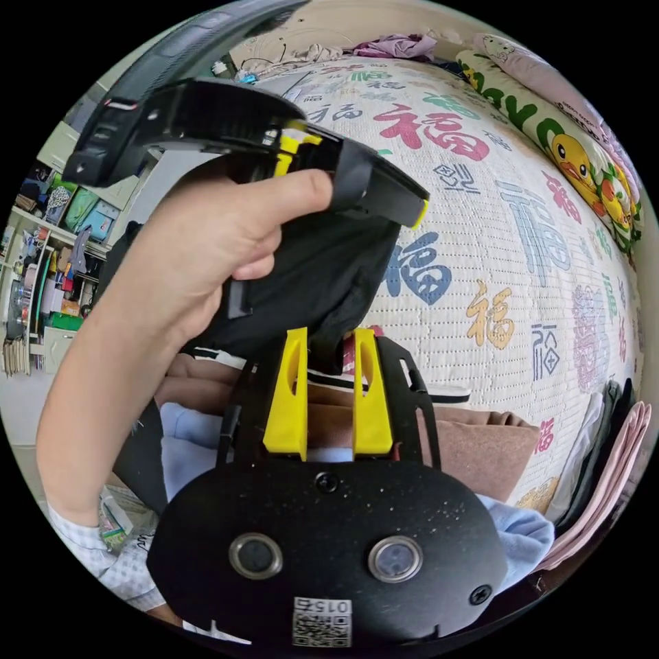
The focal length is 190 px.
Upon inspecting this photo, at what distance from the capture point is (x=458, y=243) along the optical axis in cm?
19.8

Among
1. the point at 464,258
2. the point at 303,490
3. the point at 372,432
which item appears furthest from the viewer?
the point at 464,258

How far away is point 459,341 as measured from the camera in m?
0.195

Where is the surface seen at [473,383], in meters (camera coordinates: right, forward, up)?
(0.177, 0.190, -0.059)

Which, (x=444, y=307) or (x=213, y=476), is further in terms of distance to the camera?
(x=444, y=307)

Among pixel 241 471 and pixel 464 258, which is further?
pixel 464 258

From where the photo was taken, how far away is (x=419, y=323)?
0.666 ft

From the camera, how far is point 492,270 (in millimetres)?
189

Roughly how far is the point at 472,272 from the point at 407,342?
126mm

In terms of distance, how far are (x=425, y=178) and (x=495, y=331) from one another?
9.70 inches

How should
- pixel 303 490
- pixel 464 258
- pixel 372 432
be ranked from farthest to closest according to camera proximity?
pixel 464 258, pixel 372 432, pixel 303 490

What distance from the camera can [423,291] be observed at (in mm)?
202

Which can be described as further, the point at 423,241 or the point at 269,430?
the point at 423,241

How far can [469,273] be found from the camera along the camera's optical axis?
194 mm

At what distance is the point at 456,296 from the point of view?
0.643 ft

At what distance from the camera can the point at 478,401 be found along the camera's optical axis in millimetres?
187

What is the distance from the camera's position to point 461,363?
0.194 metres

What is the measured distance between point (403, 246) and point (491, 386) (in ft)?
0.680

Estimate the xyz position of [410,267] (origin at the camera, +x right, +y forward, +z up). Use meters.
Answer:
(0.097, 0.206, 0.079)

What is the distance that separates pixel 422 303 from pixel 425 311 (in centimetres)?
1.1

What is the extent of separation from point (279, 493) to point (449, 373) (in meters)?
0.220

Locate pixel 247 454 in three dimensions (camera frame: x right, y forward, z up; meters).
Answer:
(-0.027, 0.054, -0.040)

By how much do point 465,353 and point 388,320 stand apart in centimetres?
10.3
